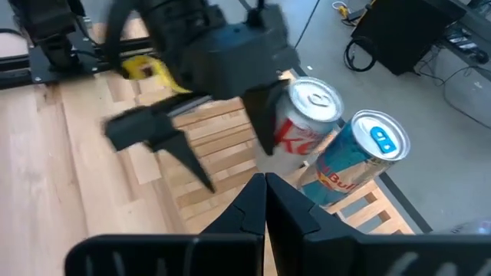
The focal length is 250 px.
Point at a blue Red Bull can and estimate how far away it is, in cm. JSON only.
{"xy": [359, 158], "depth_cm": 20.6}
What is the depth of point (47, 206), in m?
0.407
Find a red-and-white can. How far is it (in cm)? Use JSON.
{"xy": [303, 118], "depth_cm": 22.5}
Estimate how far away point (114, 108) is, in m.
0.532
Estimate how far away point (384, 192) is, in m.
1.546
